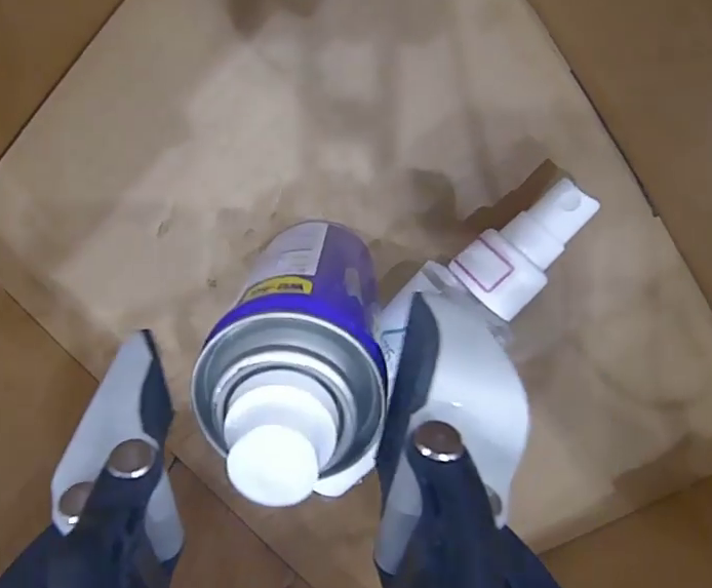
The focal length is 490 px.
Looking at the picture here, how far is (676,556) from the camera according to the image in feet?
0.660

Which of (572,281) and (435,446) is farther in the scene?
(572,281)

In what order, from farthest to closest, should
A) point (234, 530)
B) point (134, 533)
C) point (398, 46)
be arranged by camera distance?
point (234, 530), point (398, 46), point (134, 533)

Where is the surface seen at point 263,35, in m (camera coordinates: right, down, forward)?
(-0.032, -0.088, 0.166)

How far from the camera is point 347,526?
24.0cm

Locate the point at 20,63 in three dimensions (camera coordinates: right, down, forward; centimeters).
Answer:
(-10.6, -7.2, 14.3)

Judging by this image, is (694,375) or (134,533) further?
(694,375)

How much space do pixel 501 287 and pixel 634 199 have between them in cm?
6.4

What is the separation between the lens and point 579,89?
0.567 ft

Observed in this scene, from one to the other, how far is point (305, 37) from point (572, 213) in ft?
0.351

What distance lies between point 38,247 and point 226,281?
8.0 centimetres

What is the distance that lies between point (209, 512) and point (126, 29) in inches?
8.14

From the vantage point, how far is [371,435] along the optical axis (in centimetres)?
10.4

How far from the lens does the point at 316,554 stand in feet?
0.807

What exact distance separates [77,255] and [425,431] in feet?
0.556

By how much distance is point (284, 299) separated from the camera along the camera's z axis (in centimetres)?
10.4

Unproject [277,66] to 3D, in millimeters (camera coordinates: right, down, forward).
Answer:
(-28, -78, 170)

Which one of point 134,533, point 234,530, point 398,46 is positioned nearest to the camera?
point 134,533

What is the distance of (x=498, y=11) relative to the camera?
0.542 feet

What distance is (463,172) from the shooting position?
18.3cm

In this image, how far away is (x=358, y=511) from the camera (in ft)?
0.775

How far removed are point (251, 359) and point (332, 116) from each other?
4.38 inches

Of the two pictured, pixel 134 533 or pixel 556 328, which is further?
pixel 556 328
